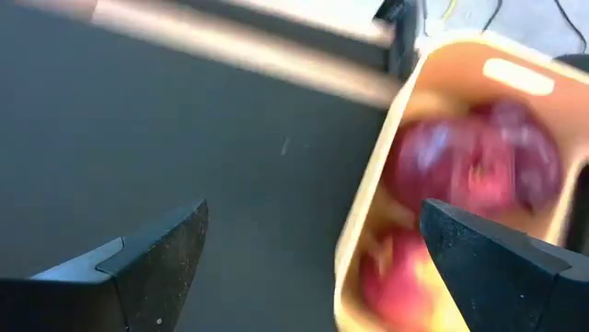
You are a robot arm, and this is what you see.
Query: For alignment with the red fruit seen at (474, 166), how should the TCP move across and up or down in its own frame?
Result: 12.0 cm right, 2.2 cm down
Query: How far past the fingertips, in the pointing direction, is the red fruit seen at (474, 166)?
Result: 10.5 cm
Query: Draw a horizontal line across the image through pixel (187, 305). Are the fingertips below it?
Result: no
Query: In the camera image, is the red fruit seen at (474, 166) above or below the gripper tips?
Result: above
